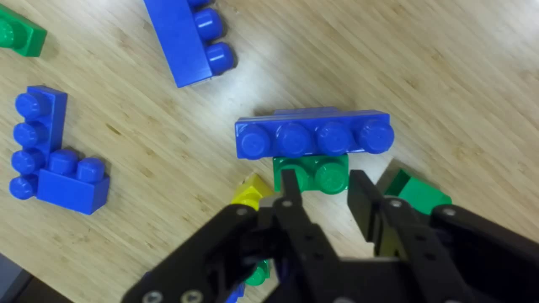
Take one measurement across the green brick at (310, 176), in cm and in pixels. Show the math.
Actual size ≈ 2.8 cm
Opposite edges: (310, 156), (311, 190)
Apparent size = √((311 - 310)² + (190 - 156)²) = 34 px
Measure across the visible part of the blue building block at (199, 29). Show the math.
Actual size ≈ 5.9 cm
Opposite edges: (161, 45), (221, 21)
Apparent size = √((221 - 161)² + (45 - 21)²) = 65 px
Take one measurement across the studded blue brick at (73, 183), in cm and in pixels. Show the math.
Actual size ≈ 5.6 cm
Opposite edges: (66, 208), (80, 160)
Apparent size = √((80 - 66)² + (208 - 160)²) = 50 px
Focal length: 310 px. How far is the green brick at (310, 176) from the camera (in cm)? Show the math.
Depth = focal length · actual size / apparent size = 310 · 2.8 / 34 = 25.5 cm
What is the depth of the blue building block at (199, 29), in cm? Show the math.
Depth = focal length · actual size / apparent size = 310 · 5.9 / 65 = 28.1 cm
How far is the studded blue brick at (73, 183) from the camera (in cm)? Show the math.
Depth = focal length · actual size / apparent size = 310 · 5.6 / 50 = 34.7 cm
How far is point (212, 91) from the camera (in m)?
0.32
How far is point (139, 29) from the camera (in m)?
0.31
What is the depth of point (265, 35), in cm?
30.5
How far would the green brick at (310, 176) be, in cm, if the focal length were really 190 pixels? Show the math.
Depth = focal length · actual size / apparent size = 190 · 2.8 / 34 = 15.6 cm
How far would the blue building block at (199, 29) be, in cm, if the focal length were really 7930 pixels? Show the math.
Depth = focal length · actual size / apparent size = 7930 · 5.9 / 65 = 719.8 cm
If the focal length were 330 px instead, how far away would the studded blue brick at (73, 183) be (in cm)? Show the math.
Depth = focal length · actual size / apparent size = 330 · 5.6 / 50 = 37.0 cm
